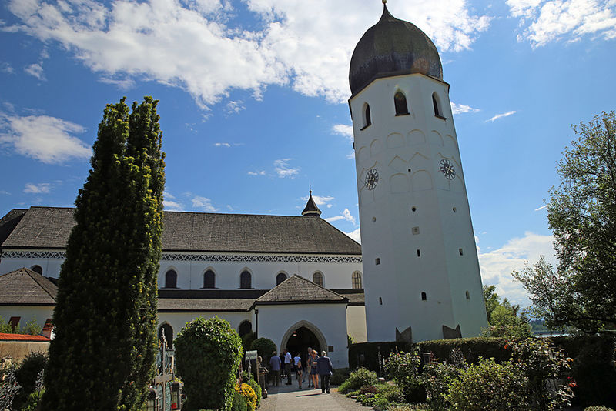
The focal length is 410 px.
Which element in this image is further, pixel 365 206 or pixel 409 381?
pixel 365 206

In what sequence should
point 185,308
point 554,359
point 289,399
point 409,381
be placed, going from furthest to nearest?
point 185,308 → point 289,399 → point 409,381 → point 554,359

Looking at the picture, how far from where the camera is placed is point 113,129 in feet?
29.1

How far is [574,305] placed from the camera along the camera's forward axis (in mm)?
16875

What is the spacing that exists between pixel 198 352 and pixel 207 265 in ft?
76.4

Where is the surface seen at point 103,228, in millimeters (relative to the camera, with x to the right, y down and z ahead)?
(-3964, 455, 7895)

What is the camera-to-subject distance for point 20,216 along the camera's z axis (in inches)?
1282

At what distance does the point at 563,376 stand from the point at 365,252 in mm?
17778

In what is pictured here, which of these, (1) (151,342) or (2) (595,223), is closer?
(1) (151,342)

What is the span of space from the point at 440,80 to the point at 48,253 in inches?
1198

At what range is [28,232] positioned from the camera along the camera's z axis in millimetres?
29906

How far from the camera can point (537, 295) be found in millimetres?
17734

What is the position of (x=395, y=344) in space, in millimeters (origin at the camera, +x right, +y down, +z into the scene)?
(4750, 7553, 22125)

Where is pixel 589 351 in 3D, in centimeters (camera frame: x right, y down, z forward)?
(785, 407, 1135)

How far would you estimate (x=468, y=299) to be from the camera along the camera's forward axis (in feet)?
80.0

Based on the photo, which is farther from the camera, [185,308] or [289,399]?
[185,308]

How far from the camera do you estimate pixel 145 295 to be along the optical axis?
26.5 ft

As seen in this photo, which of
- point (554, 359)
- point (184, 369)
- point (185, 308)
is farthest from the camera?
point (185, 308)

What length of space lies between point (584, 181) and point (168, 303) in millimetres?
25099

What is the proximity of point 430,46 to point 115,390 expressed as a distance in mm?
28965

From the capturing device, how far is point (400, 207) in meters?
25.9

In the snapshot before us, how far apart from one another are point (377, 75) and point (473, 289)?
50.2 feet

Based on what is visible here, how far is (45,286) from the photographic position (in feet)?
78.3
